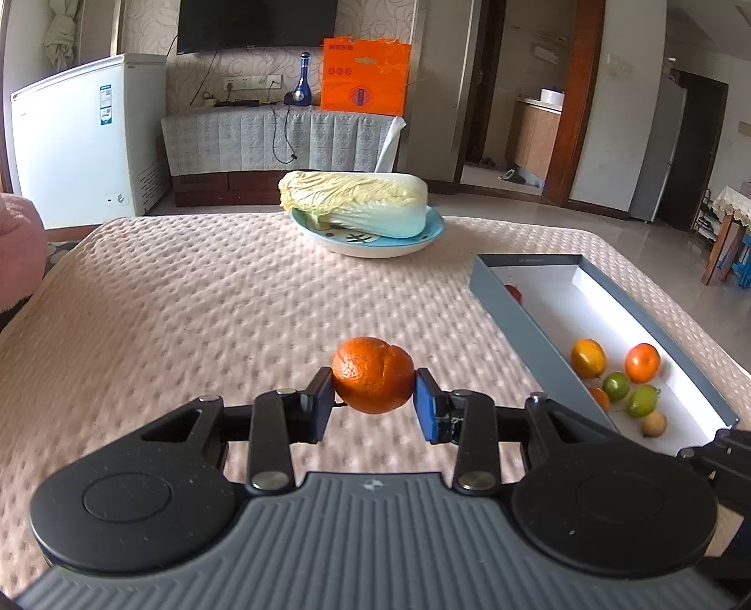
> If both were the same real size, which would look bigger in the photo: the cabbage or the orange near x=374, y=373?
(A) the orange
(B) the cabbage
(A)
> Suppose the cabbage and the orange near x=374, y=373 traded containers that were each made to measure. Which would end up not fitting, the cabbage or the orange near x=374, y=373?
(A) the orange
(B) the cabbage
(B)
